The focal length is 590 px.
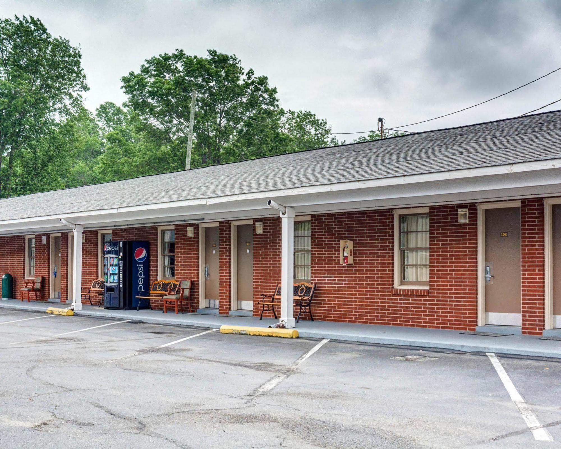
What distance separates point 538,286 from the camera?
421 inches

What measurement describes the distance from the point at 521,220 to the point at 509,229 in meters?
0.43

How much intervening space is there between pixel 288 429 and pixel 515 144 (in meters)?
7.50

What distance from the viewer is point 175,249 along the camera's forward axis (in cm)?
1725

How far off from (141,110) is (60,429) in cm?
3798

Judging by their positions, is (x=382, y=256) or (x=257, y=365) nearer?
(x=257, y=365)

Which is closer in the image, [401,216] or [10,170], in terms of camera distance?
[401,216]

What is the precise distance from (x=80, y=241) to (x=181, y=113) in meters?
24.7

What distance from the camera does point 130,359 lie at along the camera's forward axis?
9.44m

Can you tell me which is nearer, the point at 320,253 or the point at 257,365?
the point at 257,365

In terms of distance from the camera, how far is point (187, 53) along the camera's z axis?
42.3 metres

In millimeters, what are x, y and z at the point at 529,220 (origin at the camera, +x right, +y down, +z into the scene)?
(4567, -82, 10828)

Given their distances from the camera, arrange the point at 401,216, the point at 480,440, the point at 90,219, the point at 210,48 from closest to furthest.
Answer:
the point at 480,440 < the point at 401,216 < the point at 90,219 < the point at 210,48

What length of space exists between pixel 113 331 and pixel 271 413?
820 cm

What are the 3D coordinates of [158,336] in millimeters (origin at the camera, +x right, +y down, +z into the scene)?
(-2565, 2355, 12438)

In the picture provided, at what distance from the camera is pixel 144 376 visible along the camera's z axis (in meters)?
8.04

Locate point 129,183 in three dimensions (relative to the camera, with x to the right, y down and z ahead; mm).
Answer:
(-5567, -1496, 21688)

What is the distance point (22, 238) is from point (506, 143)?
62.5ft

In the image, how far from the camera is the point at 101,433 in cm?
531

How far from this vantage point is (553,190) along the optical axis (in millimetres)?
9688

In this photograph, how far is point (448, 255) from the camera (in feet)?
39.2

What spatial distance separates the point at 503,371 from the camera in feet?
26.4

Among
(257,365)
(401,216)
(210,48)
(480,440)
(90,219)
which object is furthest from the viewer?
(210,48)
